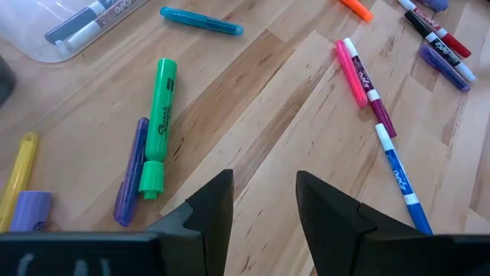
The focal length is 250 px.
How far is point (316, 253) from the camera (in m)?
0.085
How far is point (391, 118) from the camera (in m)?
0.294
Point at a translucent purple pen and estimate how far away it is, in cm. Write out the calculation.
Position in the image: (125, 208)
Edge pixels: (121, 224), (145, 118)
Apparent size = sqrt((145 - 121)**2 + (224 - 118)**2) = 109 px
Physical size ~ 8.7 cm
Distance from the camera = focal length * physical size / apparent size = 250 * 8.7 / 109 = 20.0 cm
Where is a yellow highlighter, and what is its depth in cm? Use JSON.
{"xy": [21, 172], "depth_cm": 17.9}
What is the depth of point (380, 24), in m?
0.351
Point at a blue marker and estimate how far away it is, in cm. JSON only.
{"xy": [414, 205], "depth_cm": 24.8}
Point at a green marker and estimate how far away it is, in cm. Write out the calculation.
Position in the image: (158, 127)
Edge pixels: (148, 127), (168, 130)
Apparent size = sqrt((168 - 148)**2 + (130 - 127)**2) = 20 px
Physical size ~ 1.6 cm
Distance from the camera = focal length * physical size / apparent size = 250 * 1.6 / 20 = 20.0 cm
